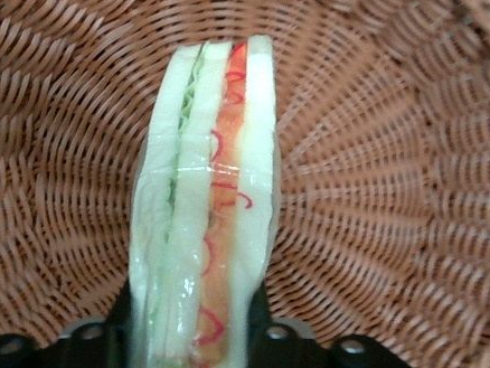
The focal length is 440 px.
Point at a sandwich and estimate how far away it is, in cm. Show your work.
Pixel: (206, 208)
Edge pixels: (131, 225), (275, 231)
Size in the image = √((275 - 131)² + (231 - 225)²) = 144 px
Real size ≈ 5.0 cm
Distance from the camera = focal length · real size / size in the image = 440 · 5.0 / 144 = 15.3 cm
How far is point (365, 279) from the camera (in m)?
0.239
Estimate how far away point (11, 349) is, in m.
0.107
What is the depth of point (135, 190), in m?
0.155
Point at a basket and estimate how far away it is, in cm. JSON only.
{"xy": [405, 140], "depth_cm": 22.7}
